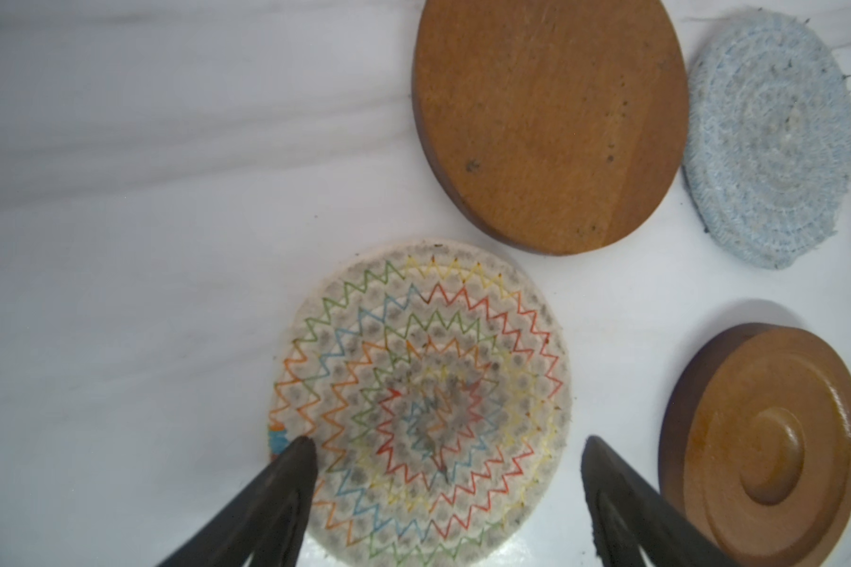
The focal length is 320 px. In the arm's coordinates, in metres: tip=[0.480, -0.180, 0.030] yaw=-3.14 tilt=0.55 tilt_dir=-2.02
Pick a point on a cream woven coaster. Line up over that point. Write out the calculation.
Cream woven coaster: pixel (421, 373)
Spot straight below the gripper: (443, 442)
Gap right in the image ≈ -0.007 m
Gap up in the image ≈ 0.022 m
Image right, in the arm's axes = (cos(yaw), sin(yaw)) = (cos(-3.14), sin(-3.14)) = (-1.000, -0.002)
Image up, in the arm's axes = (-sin(yaw), cos(yaw)) = (0.002, -1.000)
Move = gap right · image right + gap up · image up = -0.007 · (-1.000, -0.002) + 0.022 · (0.002, -1.000) = (0.007, -0.022) m
Target = tip + move = (0.480, -0.180) + (0.007, -0.022) = (0.487, -0.202) m
Length of the move = √(0.007² + (-0.022)²) = 0.023 m
Lined up to begin with (within 0.02 m)? 0.023 ≥ 0.02, so no
